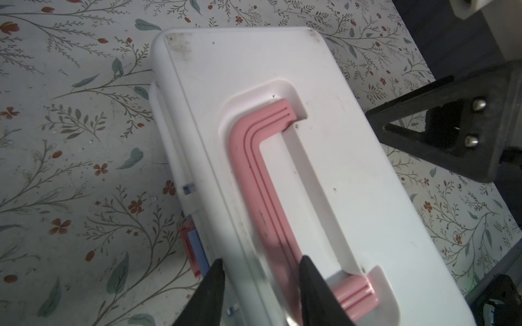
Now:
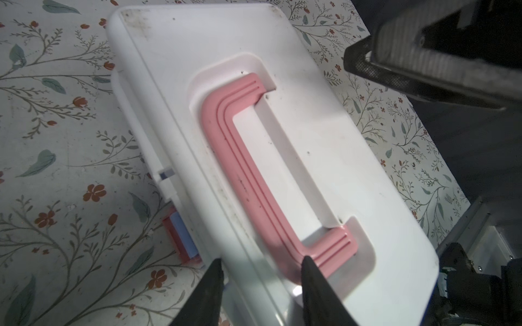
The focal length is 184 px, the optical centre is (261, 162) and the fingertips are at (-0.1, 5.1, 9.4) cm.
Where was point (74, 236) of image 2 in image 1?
[156, 223]
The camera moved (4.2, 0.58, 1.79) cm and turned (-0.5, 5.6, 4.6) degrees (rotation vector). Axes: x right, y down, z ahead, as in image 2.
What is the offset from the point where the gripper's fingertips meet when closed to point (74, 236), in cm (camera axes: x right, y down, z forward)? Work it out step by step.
Match in image 1: (156, 223)
Lens distortion: small
Without the rotation = (156, 223) rotated by (0.5, -5.6, -4.6) degrees = (137, 234)
Shift in x = 137 - 74 = 63 px
Pixels from centre = 137 - 261 = -124 px
Depth = (focal length · move right - pixels from centre · move ahead) / shift = (184 · 4.2 - (-124) · 1.79) / 63 = (772.8 - (-221.96)) / 63 = 994.76 / 63 = 15.8 cm
Right of the camera ≈ -16.1 cm
Down from the camera ≈ 5.9 cm
From the fingertips = (right, down, depth) - fingertips = (-16.1, 5.9, 15.8) - (-0.1, 5.1, 9.4) = (-16.0, 0.8, 6.4) cm
Would the fingertips close on that exact spot? no
